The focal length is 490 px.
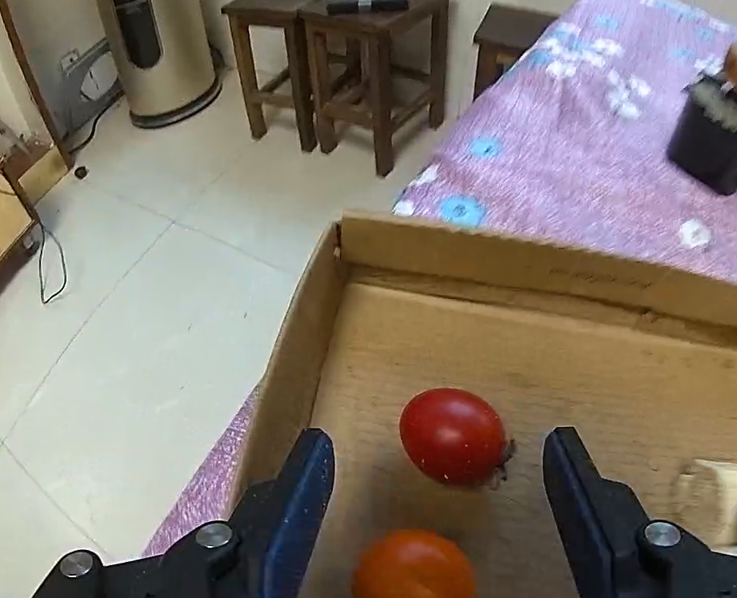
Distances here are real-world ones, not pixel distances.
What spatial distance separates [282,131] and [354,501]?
1557 millimetres

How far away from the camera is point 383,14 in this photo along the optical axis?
106.1 cm

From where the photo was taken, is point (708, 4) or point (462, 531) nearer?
point (462, 531)

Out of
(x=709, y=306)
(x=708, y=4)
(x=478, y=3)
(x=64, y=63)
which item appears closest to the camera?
(x=709, y=306)

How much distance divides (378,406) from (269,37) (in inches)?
62.00

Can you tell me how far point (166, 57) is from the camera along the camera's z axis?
1.469 metres

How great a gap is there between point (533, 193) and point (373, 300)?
0.107 m

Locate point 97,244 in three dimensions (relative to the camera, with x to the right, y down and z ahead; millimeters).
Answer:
(-822, -166, 1321)

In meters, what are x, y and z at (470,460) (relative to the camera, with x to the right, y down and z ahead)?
(0.028, 0.046, 0.133)

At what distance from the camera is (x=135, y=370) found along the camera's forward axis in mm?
1070

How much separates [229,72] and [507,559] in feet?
6.826

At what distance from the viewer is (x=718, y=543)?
0.391ft

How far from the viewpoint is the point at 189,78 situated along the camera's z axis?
5.202 ft

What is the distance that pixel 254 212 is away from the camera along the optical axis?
1.342 metres

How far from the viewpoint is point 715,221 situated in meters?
0.231

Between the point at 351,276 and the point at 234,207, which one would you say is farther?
the point at 234,207

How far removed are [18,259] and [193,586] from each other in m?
1.682

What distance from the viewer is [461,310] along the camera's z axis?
19.2cm

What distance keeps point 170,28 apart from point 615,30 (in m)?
1.532

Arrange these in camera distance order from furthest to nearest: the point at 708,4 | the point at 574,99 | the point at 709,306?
the point at 708,4 → the point at 574,99 → the point at 709,306

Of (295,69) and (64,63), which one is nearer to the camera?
(295,69)

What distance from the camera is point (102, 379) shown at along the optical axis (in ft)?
3.480

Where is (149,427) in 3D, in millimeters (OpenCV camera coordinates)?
(-490, 274, 988)
